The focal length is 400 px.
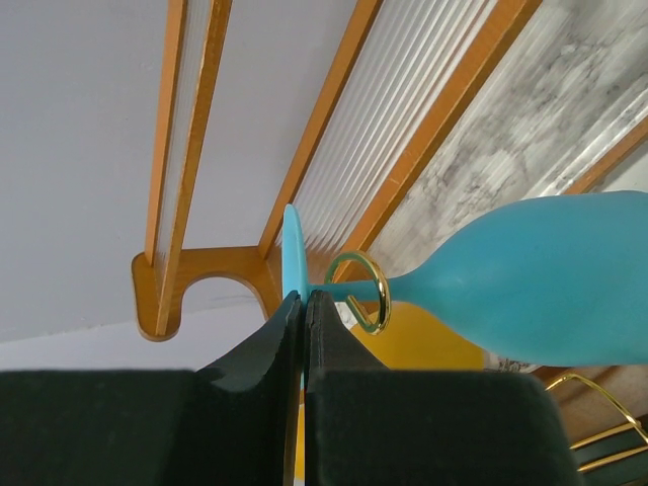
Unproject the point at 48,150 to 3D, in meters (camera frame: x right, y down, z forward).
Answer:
(-0.302, -0.106, 0.424)

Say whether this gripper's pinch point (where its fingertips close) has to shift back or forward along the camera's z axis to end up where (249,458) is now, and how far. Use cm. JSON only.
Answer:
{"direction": "back", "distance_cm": 9.5}

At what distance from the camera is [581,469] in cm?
30.3

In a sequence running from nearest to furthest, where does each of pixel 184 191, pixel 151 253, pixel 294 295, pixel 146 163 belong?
pixel 294 295 → pixel 184 191 → pixel 151 253 → pixel 146 163

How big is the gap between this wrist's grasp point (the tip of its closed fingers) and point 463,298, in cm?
6.2

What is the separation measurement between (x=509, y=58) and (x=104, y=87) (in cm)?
39.9

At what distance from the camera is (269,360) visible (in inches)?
3.17

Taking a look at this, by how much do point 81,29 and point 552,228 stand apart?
415 mm

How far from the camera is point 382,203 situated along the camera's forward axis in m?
0.29

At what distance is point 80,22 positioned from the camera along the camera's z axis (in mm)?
350

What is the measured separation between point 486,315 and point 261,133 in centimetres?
42.9

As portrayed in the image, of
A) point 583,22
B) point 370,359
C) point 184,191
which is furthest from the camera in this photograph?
point 583,22

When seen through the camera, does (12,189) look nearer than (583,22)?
No

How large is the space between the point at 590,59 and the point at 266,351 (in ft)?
1.18

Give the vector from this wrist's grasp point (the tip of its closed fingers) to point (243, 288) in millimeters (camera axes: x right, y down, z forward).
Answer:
(-157, 59, 625)

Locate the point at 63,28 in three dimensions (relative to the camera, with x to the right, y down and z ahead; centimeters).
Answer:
(-23.5, -19.5, 34.9)

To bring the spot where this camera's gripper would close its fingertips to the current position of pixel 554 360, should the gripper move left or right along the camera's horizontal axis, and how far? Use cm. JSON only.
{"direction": "right", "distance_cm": 10.0}

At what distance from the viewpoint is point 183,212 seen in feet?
0.91

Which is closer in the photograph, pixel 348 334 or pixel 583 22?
pixel 348 334

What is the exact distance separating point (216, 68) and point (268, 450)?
0.20 metres

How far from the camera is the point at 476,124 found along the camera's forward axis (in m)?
0.41

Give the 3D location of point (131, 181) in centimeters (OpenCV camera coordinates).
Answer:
(-24.7, -8.4, 49.5)

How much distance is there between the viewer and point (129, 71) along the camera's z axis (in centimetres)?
39.5

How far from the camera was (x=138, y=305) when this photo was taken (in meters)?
0.41

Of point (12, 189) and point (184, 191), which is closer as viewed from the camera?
point (184, 191)

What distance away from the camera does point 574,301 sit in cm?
14.7

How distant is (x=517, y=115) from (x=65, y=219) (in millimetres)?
533
